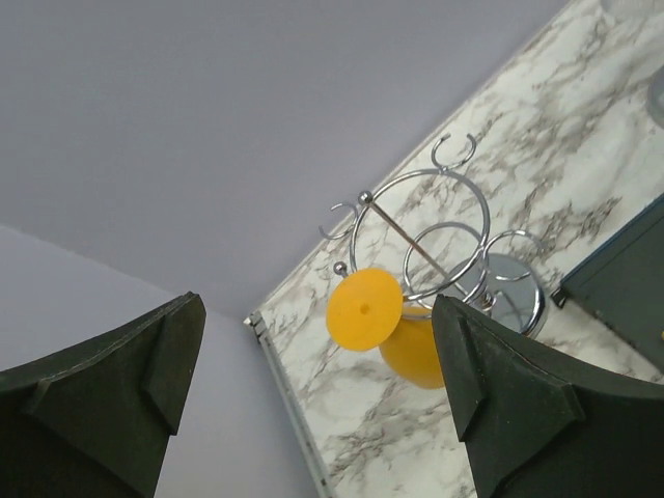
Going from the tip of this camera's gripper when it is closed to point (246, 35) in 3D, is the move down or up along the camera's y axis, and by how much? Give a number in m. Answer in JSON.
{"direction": "up", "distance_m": 0.315}

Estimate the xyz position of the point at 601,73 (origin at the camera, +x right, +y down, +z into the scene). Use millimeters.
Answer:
(407, -277, 615)

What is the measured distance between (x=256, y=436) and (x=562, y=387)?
631 mm

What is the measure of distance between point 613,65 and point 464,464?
61.4cm

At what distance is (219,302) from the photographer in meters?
0.811

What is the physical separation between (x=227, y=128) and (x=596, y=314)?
54.6 centimetres

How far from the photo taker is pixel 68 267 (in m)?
0.588

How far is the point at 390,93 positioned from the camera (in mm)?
693

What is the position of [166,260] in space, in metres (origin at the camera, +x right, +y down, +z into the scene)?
(-0.293, 0.012, 0.703)

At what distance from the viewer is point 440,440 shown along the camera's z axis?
1.705ft

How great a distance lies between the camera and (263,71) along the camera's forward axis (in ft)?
1.915

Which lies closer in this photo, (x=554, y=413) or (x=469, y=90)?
(x=554, y=413)

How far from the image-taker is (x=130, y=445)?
0.099 m

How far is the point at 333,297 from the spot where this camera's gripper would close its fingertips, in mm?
227

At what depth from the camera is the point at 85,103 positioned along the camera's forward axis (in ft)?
1.686

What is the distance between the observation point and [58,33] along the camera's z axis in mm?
463

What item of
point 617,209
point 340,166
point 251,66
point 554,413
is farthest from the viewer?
point 340,166

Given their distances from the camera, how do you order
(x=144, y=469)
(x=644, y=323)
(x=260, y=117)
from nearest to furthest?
(x=144, y=469) < (x=644, y=323) < (x=260, y=117)

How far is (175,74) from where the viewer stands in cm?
53.9

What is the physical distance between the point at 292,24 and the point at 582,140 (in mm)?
448

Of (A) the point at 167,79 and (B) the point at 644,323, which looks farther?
(A) the point at 167,79

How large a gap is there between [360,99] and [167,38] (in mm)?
303

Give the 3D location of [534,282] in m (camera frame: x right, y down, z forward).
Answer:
(0.260, 0.037, 0.528)

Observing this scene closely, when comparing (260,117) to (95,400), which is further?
(260,117)

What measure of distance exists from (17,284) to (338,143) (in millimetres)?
507

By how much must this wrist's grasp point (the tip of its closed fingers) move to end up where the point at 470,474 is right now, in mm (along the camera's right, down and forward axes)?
(169, 245, 334)

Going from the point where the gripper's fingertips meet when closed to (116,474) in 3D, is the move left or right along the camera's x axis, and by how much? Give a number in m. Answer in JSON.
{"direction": "left", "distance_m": 0.044}
